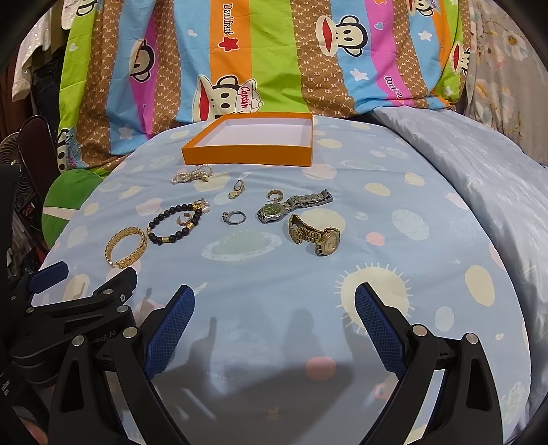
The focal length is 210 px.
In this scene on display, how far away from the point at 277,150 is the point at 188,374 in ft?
0.917

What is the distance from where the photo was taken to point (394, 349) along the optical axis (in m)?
0.066

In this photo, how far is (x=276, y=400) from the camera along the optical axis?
10.4 centimetres

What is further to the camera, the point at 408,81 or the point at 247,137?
the point at 408,81

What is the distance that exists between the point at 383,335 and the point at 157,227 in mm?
242

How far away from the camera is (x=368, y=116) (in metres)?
0.514

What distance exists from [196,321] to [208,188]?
177 millimetres

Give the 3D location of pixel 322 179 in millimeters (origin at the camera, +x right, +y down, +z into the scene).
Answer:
(62, -67, 270)

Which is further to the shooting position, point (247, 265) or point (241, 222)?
point (241, 222)

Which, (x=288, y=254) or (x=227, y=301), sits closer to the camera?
(x=227, y=301)

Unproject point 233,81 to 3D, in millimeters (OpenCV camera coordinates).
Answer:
(-127, -455, 522)

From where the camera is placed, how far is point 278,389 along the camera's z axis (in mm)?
110

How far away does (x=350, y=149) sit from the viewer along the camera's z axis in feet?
1.120

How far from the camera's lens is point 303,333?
13.7 cm

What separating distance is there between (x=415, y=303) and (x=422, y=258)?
2.08 inches

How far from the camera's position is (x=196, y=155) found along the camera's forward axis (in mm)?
306

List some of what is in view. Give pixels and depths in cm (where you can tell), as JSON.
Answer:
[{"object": "silver watch", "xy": [293, 205], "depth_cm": 22.6}, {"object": "gold watch", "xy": [315, 234], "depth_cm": 19.0}, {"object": "pale quilt", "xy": [480, 171]}, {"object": "gold cuff bangle", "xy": [125, 246]}, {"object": "black bead bracelet", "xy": [175, 223]}, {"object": "empty orange box", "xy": [247, 154], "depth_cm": 29.4}]

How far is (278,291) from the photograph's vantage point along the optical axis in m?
0.162
